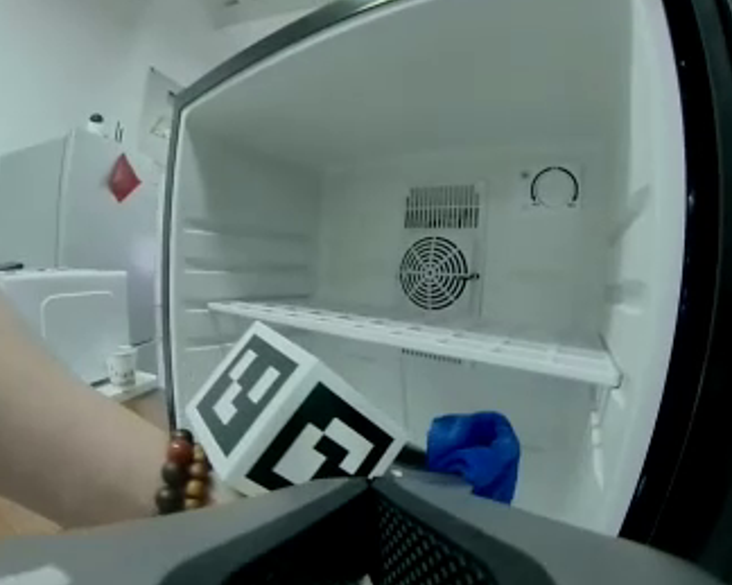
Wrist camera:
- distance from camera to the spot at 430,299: 0.373 m
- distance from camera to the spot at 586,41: 0.146 m
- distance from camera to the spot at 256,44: 0.229 m
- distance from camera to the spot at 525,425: 0.323 m
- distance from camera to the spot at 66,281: 0.576 m
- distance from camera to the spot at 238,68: 0.242 m
